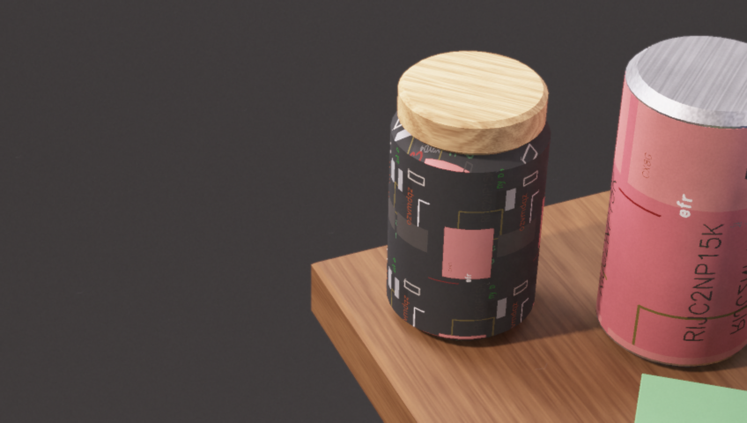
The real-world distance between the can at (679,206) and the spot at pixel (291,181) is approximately 133.9 cm.
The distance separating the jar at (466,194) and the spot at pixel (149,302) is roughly 114.8 cm.
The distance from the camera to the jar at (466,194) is 58.8 cm.
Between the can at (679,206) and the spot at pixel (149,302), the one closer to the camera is the can at (679,206).
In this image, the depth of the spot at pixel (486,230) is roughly 59.9 cm.
